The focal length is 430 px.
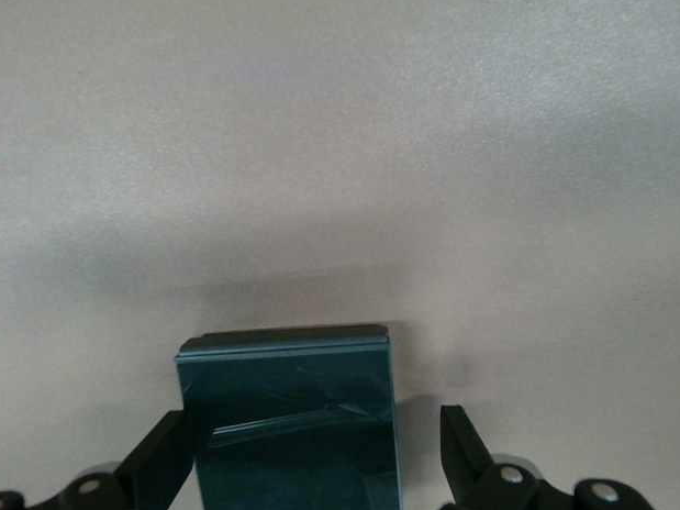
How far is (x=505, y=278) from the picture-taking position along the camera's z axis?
141mm

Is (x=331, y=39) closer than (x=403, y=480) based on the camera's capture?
Yes

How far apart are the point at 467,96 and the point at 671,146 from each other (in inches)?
2.59

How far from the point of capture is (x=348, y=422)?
133mm

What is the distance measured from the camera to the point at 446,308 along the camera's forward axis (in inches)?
5.69

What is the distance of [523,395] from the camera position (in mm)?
149

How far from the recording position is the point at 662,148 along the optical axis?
131 millimetres

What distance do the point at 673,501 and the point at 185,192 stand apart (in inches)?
8.17

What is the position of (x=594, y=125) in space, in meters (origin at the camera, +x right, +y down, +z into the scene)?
(0.079, -0.040, 0.131)

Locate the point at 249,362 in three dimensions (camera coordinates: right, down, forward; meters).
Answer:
(-0.028, 0.033, 0.131)

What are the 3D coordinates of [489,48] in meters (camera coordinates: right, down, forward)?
(0.045, -0.063, 0.129)

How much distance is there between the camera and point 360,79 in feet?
0.435

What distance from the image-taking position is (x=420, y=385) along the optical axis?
150 millimetres

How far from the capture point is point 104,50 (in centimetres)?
13.5

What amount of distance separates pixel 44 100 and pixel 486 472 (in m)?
0.173

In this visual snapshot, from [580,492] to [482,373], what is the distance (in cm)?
5.6

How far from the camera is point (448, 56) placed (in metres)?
0.130

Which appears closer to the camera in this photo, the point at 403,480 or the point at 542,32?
the point at 542,32

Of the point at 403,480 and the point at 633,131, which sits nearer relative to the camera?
the point at 633,131

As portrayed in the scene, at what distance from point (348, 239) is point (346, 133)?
3.4 cm

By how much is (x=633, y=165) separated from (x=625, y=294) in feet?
0.138
